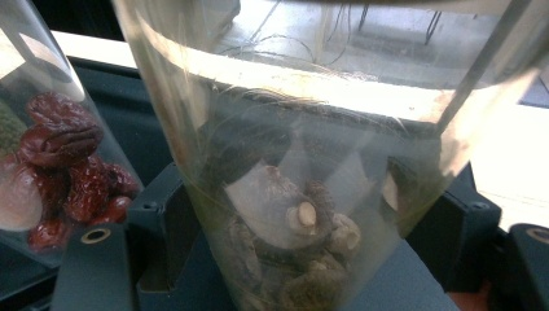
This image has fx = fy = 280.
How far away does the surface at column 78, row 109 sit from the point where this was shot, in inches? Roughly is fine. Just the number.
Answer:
4
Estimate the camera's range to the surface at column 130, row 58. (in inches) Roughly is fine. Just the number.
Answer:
11
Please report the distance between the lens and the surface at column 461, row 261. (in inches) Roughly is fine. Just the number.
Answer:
3
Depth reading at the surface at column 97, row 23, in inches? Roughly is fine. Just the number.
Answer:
44
